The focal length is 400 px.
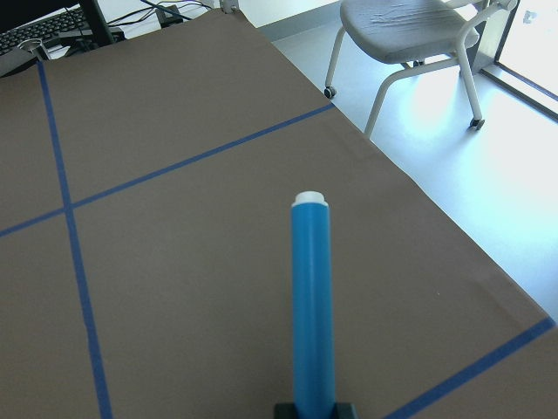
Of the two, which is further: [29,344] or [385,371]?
[29,344]

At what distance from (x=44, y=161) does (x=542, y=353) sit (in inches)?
25.82

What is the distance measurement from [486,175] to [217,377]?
5.093 feet

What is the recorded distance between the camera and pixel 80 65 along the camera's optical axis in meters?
0.75

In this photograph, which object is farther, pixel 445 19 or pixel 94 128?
pixel 445 19

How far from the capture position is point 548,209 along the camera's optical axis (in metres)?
1.48

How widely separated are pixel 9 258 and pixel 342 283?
39.4 cm

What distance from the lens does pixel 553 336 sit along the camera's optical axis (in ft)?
1.23

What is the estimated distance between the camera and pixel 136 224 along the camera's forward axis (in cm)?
49.8

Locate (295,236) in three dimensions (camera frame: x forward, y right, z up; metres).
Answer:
(0.172, 0.007, -0.012)

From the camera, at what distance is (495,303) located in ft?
1.31

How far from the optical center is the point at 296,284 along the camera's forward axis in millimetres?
165

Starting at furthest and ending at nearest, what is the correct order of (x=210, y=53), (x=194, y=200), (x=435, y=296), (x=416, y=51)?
(x=416, y=51) → (x=210, y=53) → (x=194, y=200) → (x=435, y=296)

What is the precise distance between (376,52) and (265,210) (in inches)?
46.11

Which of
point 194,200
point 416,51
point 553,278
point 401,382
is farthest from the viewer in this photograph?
point 416,51

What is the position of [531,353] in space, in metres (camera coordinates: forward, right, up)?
(0.366, 0.231, -0.133)

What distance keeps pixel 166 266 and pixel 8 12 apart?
2.217ft

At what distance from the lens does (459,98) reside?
75.79 inches

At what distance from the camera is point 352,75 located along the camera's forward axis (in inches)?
81.74

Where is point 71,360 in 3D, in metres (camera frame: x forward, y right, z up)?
(0.396, -0.206, -0.150)

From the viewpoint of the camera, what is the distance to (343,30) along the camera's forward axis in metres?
1.77

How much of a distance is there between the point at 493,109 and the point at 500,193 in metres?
0.52

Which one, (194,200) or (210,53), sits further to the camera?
(210,53)
